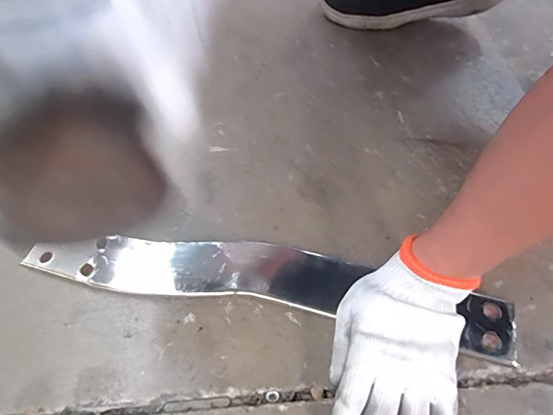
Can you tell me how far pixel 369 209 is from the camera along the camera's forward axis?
449 mm

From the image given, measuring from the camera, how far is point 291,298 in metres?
0.39

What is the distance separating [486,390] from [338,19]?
0.52 m

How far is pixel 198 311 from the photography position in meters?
0.39

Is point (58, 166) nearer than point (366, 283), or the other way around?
point (58, 166)

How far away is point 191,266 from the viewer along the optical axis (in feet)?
1.33

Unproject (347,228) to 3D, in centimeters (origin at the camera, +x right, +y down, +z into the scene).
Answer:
(7.4, 2.2, 43.4)

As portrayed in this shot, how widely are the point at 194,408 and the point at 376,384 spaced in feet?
0.50

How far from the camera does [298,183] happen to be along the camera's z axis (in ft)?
1.55

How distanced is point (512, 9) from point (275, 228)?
559 mm

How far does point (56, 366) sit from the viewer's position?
1.225 ft

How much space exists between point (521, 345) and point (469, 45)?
0.43 metres

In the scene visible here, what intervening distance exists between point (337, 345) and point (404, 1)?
50.8 centimetres

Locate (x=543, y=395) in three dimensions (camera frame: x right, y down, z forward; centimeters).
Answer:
(22.0, 15.5, 34.3)

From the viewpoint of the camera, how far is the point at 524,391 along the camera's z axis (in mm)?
345

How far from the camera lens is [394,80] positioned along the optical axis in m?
0.56

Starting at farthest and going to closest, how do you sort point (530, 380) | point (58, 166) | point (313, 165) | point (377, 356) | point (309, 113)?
point (309, 113), point (313, 165), point (530, 380), point (377, 356), point (58, 166)

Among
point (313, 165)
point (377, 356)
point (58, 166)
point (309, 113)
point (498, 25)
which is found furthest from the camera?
point (498, 25)

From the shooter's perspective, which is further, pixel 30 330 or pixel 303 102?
pixel 303 102

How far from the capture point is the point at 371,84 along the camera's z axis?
561 mm

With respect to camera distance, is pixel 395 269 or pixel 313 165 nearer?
pixel 395 269

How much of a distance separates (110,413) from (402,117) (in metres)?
0.45

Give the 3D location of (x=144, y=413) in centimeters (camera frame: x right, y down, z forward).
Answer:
(-11.1, 17.3, 35.1)
